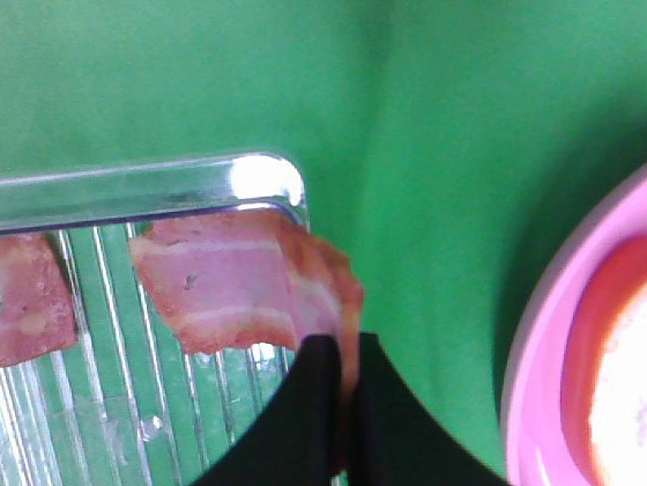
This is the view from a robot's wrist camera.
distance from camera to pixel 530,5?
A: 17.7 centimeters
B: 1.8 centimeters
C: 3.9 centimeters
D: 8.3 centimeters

A

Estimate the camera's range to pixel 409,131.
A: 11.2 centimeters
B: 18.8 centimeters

B

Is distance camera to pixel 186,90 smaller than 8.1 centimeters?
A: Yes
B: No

B

